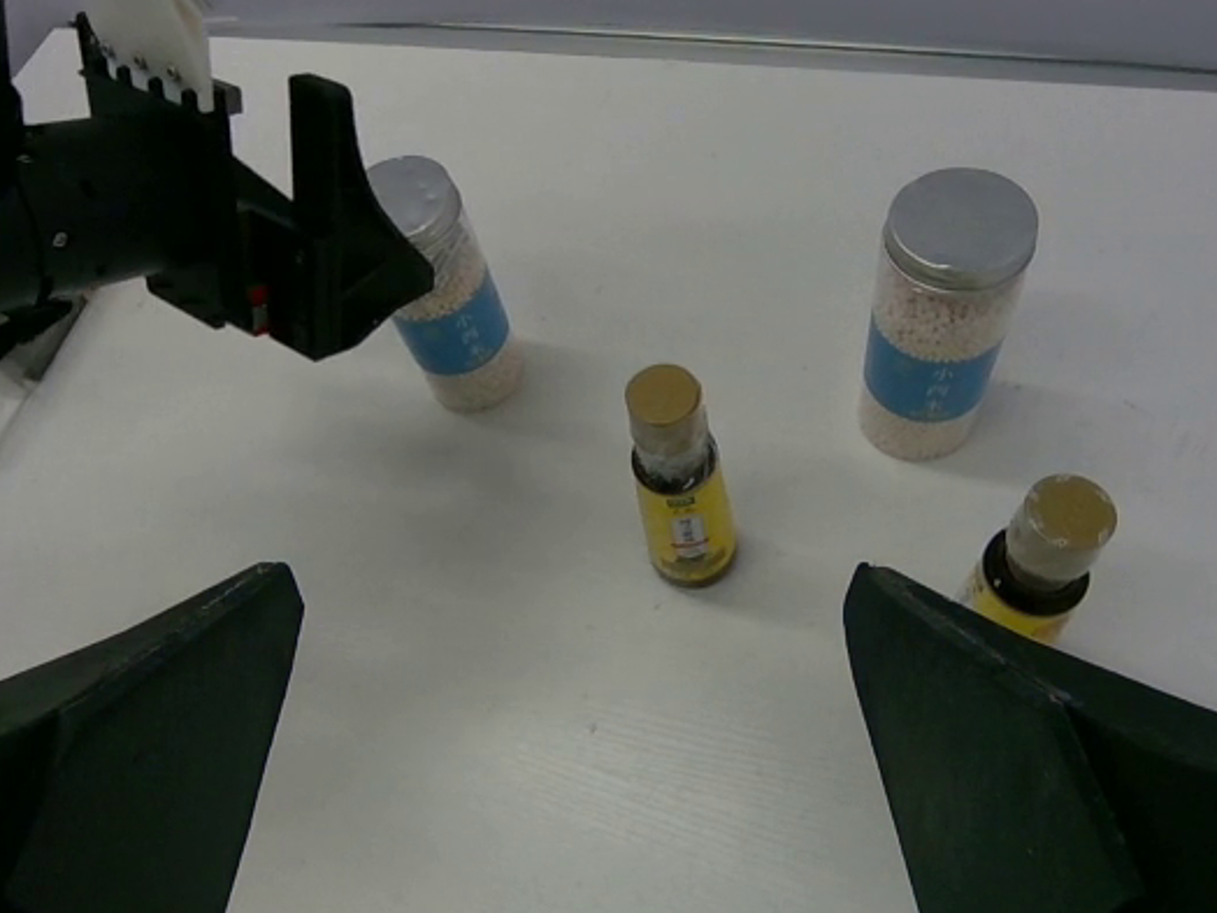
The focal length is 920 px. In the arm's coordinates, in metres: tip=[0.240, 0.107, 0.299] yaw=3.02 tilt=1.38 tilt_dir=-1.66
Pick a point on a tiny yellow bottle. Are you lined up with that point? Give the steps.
Tiny yellow bottle: at (674, 458)
Spot straight below the gripper: (702, 835)
Gap right in the picture ≈ 0.006 m (measured parallel to the ground, though from here the point appears left of the landing spot)
Gap up in the picture ≈ 0.122 m
Picture right, in the arm's axes = (cos(yaw), sin(yaw)) = (cos(3.02), sin(3.02)) = (-0.993, 0.121)
Picture up, in the arm's axes = (-sin(yaw), cos(yaw)) = (-0.121, -0.993)
Move = gap right × picture right + gap up × picture up = 0.006 × (-0.993, 0.121) + 0.122 × (-0.121, -0.993) = (-0.021, -0.120) m
Target = tip + move = (0.240, 0.107) + (-0.021, -0.120) = (0.219, -0.013) m
Length of the move = √((-0.021)² + (-0.120)²) = 0.122 m
Lined up (within 0.02 m)? 0.122 ≥ 0.02, so no
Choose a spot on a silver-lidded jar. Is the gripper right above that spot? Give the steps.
Silver-lidded jar: at (962, 224)
Spot straight below the gripper: (702, 835)
Gap right in the picture ≈ 0.127 m
Gap up in the picture ≈ 0.204 m
Picture right, in the arm's axes = (cos(yaw), sin(yaw)) = (cos(3.02), sin(3.02)) = (-0.993, 0.121)
Picture up, in the arm's axes = (-sin(yaw), cos(yaw)) = (-0.121, -0.993)
Move = gap right × picture right + gap up × picture up = 0.127 × (-0.993, 0.121) + 0.204 × (-0.121, -0.993) = (-0.151, -0.187) m
Target = tip + move = (0.240, 0.107) + (-0.151, -0.187) = (0.089, -0.080) m
Length of the move = √((-0.151)² + (-0.187)²) = 0.240 m
Lined up (within 0.02 m)? 0.240 ≥ 0.02, so no
